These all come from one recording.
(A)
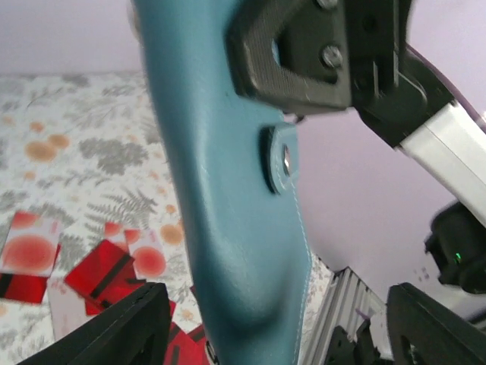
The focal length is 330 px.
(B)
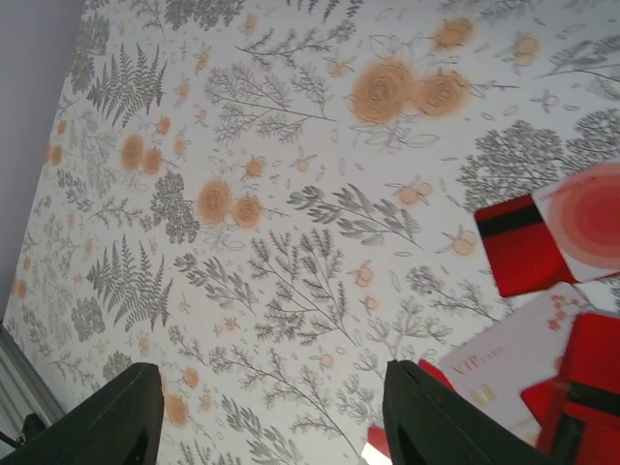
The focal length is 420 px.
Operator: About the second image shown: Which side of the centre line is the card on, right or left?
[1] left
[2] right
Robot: [2] right
